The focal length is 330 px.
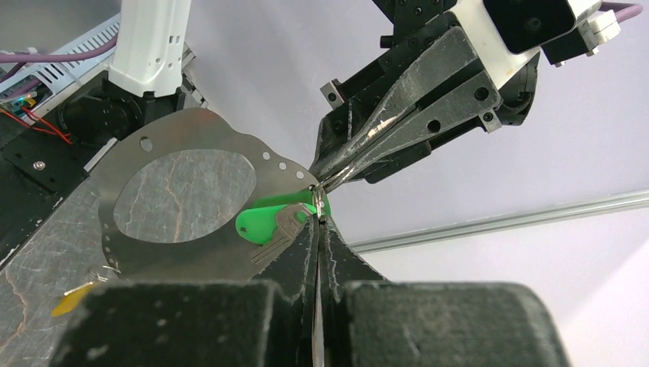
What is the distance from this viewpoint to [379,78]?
0.685ft

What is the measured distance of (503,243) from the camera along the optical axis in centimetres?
88.6

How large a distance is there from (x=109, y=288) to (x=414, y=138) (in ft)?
0.568

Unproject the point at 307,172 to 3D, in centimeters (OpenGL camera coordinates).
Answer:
(-0.8, 0.6, -16.2)

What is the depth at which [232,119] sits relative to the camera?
0.787 metres

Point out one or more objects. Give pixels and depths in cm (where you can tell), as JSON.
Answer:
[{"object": "keyring", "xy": [207, 131]}, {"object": "green key", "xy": [264, 223], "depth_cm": 16.1}, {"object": "yellow key", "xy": [67, 303]}, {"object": "small silver ring", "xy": [316, 197]}]

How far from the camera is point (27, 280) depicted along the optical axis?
0.355 metres

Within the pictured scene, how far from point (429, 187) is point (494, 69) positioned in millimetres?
695

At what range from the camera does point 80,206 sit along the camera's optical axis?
420 mm

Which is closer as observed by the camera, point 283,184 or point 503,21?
point 283,184

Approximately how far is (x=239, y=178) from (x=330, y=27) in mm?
537

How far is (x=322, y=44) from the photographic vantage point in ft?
2.096

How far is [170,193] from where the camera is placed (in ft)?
0.553

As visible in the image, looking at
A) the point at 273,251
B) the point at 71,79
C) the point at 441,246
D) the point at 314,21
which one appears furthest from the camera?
the point at 441,246

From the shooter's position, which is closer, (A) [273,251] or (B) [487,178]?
(A) [273,251]

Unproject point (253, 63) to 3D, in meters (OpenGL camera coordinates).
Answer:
(-0.143, 0.250, -0.683)

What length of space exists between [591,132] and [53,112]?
0.957 meters

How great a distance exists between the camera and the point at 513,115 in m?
0.260
